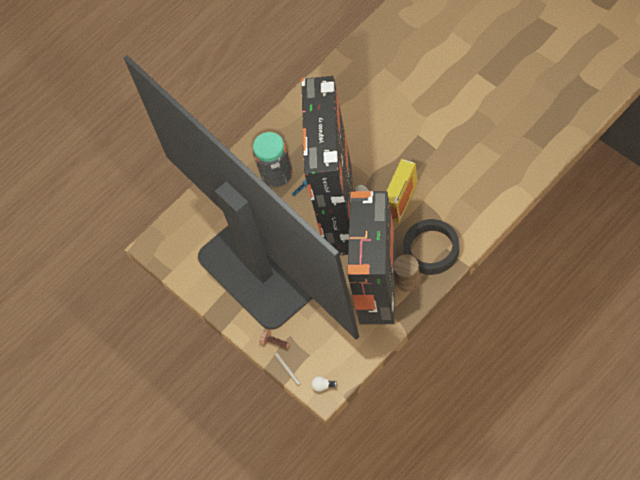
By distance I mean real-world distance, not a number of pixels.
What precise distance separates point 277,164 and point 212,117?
3.290 feet

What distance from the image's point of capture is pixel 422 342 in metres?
3.038

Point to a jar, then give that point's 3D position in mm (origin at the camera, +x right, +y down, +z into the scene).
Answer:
(272, 159), at (-85, -144, 2406)

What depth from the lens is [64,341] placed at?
10.335 feet

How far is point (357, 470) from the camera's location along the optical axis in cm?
291.9

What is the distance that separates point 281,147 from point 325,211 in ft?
0.655

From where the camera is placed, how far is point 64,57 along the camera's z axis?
11.595 feet

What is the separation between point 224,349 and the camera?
3.090m

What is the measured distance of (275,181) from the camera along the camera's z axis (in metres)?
2.469

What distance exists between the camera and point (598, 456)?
112.90 inches

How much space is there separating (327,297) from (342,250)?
0.222m

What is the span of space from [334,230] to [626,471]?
0.958m

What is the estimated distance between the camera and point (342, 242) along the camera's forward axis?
2367 millimetres

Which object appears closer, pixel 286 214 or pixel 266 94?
pixel 286 214

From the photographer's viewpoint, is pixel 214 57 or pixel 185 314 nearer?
pixel 185 314

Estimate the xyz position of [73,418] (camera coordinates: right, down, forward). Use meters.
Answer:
(-0.562, 0.407, 3.057)

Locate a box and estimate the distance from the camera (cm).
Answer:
(327,160), 215.6 cm

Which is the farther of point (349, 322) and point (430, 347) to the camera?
point (430, 347)

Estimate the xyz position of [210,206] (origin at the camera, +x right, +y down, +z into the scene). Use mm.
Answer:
(-204, -62, 2493)
